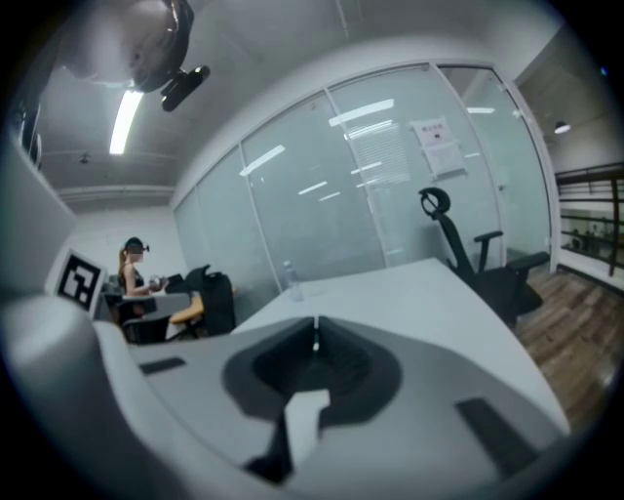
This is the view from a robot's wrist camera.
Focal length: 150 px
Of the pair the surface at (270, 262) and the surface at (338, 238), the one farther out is the surface at (270, 262).
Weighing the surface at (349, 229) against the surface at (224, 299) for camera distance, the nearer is the surface at (224, 299).
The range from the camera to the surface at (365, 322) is 44.9 centimeters.
